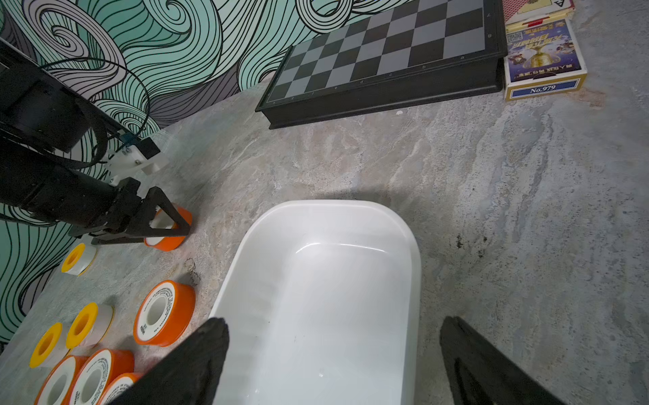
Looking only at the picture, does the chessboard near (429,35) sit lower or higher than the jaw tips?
Higher.
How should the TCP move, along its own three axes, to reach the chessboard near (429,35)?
Right: 12.6 centimeters / up: 13.4 centimeters / forward: 29.1 centimeters.
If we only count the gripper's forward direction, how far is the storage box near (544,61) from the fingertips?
About 20.6 centimeters.
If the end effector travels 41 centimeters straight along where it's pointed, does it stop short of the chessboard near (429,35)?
No.
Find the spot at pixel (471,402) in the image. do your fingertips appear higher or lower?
Higher.
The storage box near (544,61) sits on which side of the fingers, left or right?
Right.
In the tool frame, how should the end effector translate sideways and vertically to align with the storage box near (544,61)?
Right: 21.7 centimeters / up: 10.3 centimeters.
